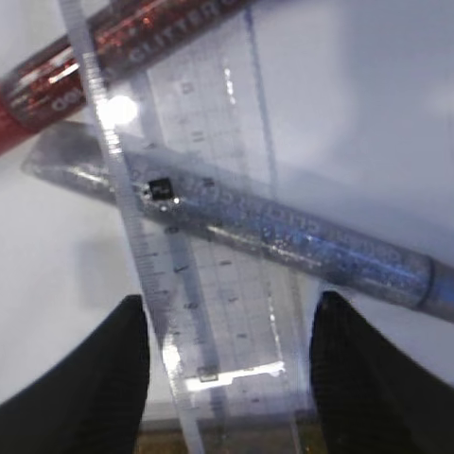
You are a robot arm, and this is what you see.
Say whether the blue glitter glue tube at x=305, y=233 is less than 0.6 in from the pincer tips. No
